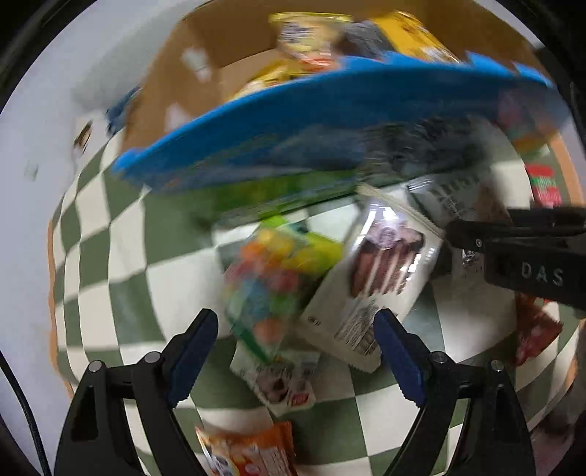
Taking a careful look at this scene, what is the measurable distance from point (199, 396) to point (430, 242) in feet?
0.736

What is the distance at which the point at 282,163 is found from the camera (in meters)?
0.099

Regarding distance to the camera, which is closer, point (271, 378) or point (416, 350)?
point (416, 350)

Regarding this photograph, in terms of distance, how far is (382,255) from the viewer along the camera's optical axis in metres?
0.138

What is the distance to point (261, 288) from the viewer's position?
0.472ft

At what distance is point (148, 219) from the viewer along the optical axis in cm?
18.3

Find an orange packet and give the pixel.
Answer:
(252, 454)

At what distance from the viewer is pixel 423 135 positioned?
0.089 m

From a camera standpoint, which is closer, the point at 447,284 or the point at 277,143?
the point at 277,143

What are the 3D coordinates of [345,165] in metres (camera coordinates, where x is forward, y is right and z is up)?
(0.112, 0.028, 0.043)

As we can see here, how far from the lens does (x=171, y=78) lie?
12.1 centimetres

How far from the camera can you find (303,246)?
0.145 meters

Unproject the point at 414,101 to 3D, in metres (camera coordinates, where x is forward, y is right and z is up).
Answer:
(0.065, 0.048, 0.057)

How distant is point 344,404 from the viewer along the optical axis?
5.19 inches

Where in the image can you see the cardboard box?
[205, 62]

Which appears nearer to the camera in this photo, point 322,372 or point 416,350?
point 416,350

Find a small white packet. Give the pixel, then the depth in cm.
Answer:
(282, 380), 14.2 cm

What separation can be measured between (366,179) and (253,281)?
0.324 ft

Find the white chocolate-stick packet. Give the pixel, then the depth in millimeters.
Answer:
(374, 289), 138 millimeters

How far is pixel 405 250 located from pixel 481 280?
7.0 cm

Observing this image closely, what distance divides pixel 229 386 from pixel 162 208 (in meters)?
0.165
